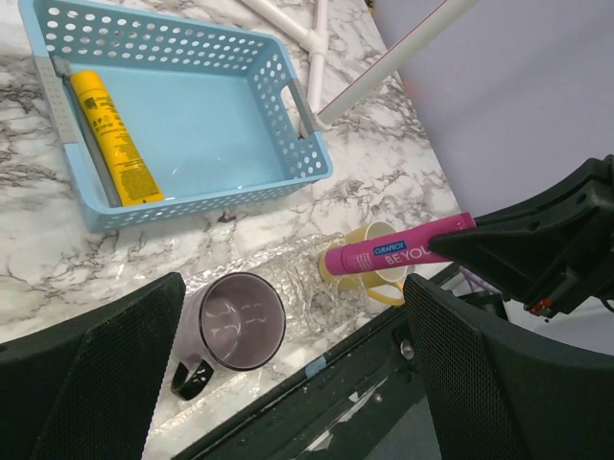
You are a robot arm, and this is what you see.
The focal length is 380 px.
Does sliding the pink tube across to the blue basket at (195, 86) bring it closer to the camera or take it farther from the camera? Farther
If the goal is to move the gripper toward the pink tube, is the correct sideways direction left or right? Right
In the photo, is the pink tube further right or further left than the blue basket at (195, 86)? Right
